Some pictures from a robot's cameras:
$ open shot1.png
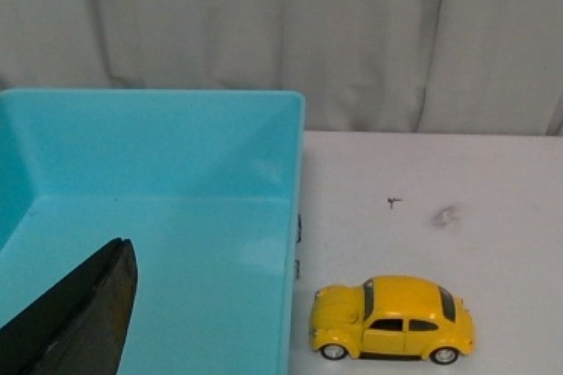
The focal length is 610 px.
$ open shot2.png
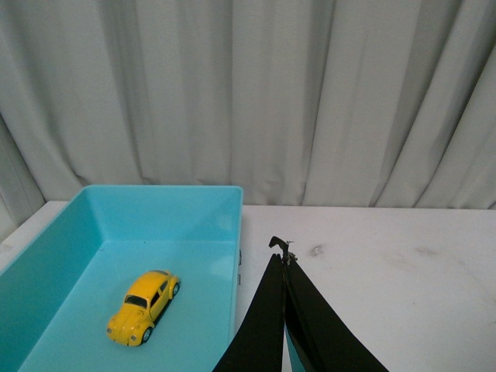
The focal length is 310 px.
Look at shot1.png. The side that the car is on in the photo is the right.
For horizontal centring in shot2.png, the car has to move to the right.
